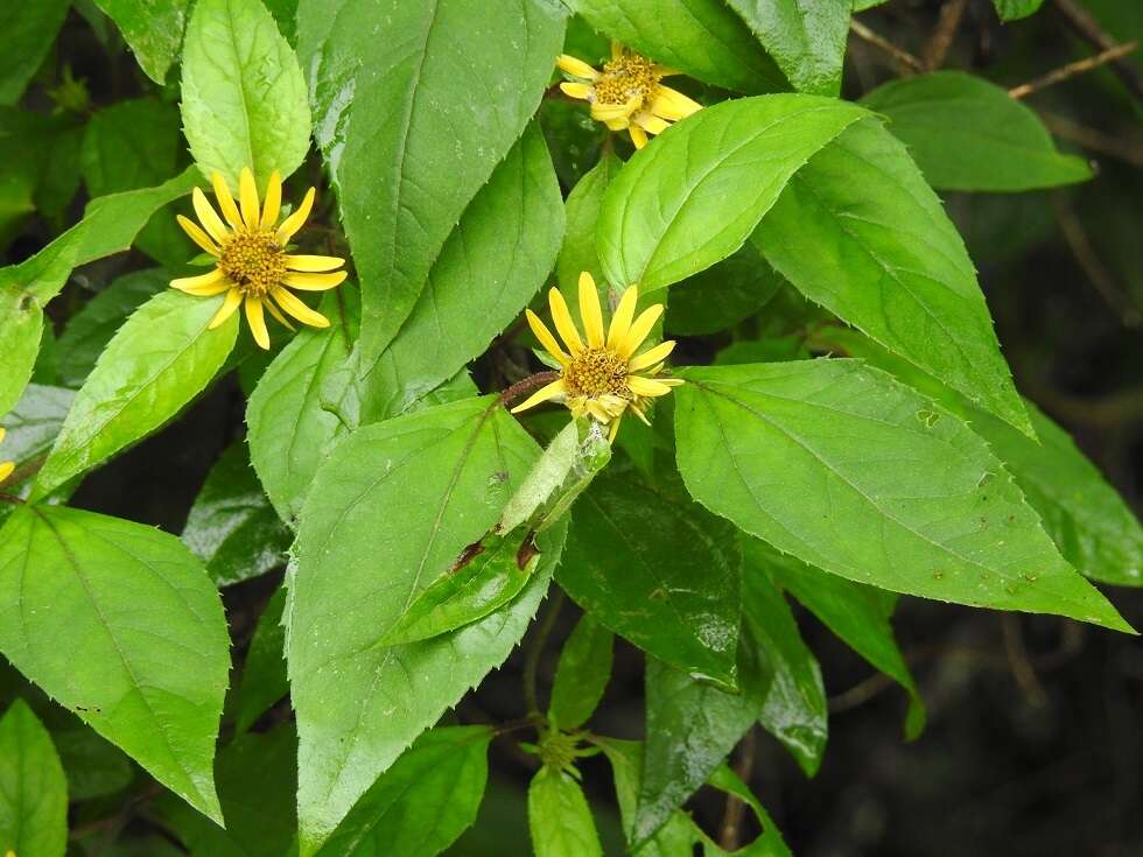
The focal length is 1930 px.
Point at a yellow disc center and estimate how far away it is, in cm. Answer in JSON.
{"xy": [596, 374], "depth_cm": 38.1}
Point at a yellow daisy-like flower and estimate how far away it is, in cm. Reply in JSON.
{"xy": [257, 257], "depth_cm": 39.9}
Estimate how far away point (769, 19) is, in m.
0.39
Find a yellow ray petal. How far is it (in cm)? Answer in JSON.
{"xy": [590, 310], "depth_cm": 38.3}
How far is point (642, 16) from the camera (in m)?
0.40
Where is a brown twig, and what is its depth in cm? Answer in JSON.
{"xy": [1073, 69], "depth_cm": 57.7}
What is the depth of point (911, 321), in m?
0.40
